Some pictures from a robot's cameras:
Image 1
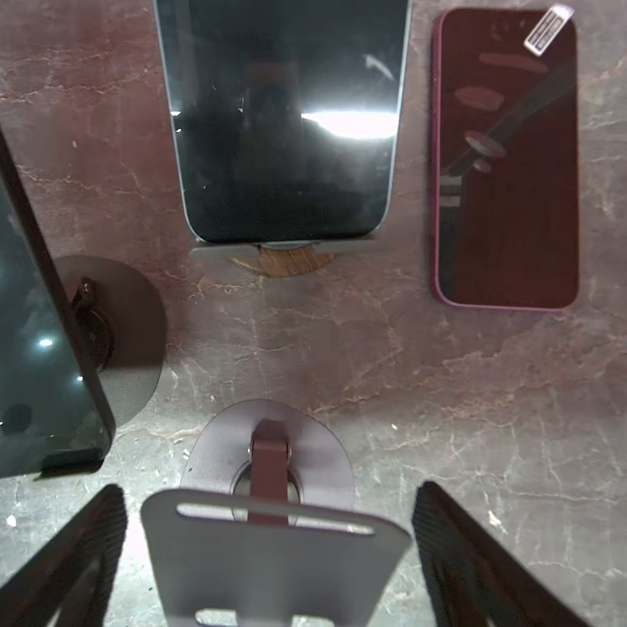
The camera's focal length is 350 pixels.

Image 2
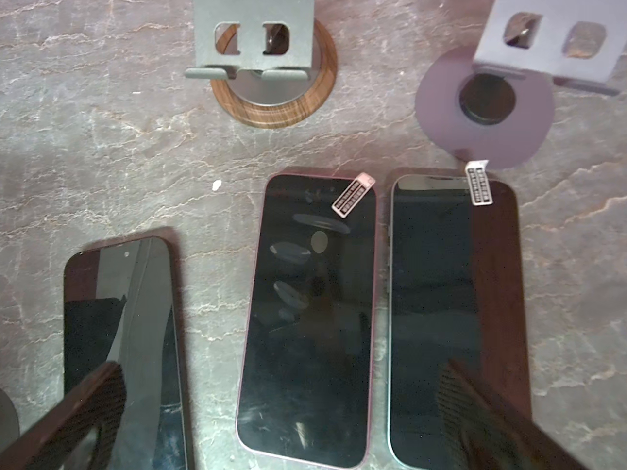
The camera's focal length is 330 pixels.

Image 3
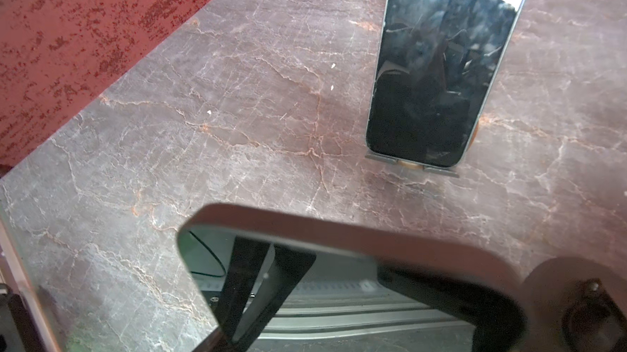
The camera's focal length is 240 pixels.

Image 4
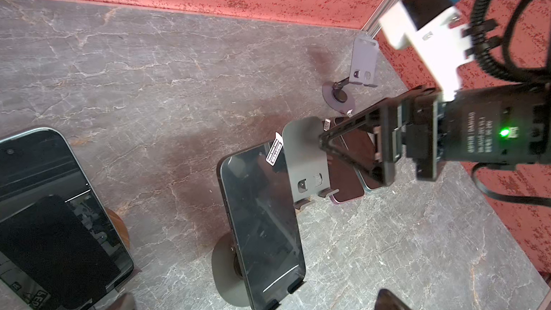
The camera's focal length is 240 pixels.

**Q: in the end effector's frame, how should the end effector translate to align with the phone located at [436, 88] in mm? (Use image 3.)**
Right 67 mm / up 79 mm

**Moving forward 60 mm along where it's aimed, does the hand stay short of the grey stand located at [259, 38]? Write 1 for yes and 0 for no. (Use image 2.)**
1

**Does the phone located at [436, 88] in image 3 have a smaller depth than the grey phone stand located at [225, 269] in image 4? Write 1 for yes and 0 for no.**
1

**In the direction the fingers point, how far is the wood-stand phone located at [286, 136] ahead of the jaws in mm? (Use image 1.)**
Around 59 mm

